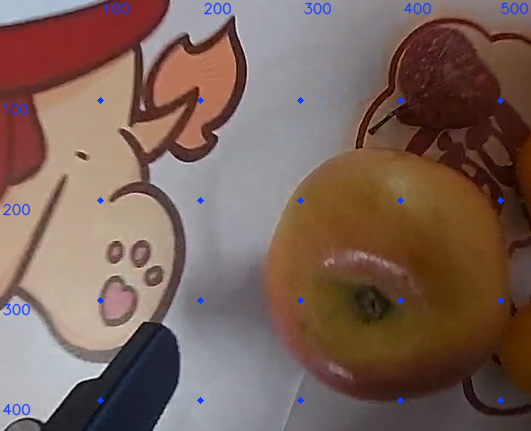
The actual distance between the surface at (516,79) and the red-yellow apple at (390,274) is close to 10.1 cm.
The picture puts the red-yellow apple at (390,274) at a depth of 10.4 cm.
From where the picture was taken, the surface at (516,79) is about 15.6 cm away.
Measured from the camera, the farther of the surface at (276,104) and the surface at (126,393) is the surface at (276,104).
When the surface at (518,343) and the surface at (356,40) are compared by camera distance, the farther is the surface at (356,40).
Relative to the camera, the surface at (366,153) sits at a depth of 11.7 cm.
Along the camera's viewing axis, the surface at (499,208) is 15.7 cm out.
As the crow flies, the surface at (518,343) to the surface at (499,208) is 4.8 cm.
